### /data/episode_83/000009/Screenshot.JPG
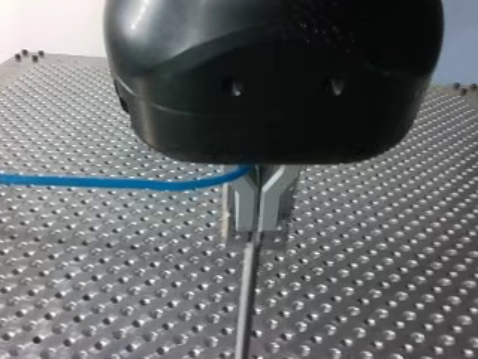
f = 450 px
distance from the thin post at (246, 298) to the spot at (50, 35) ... 76.7 cm
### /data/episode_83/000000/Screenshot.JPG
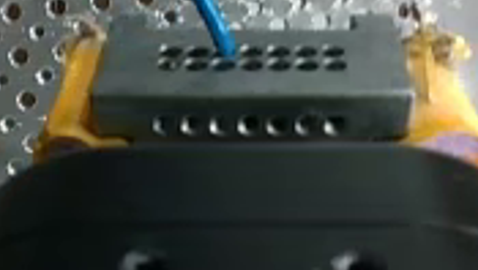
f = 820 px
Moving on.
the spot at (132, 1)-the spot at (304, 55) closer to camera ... The spot at (304, 55)
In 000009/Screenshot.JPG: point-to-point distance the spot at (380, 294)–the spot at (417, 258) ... 6.5 cm
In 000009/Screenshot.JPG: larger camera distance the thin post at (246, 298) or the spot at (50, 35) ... The spot at (50, 35)
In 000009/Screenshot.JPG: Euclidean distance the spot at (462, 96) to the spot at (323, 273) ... 57.1 cm
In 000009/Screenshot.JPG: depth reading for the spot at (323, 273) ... 36.6 cm
